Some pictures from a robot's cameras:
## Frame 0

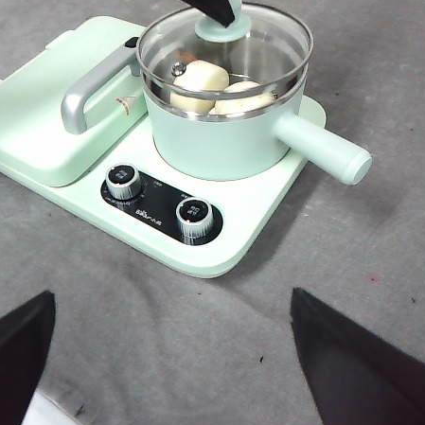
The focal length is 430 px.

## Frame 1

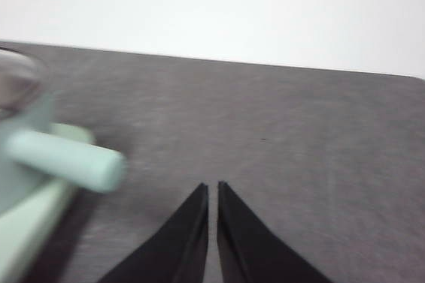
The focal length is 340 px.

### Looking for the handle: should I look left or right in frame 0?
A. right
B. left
A. right

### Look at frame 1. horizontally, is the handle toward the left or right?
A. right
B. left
B. left

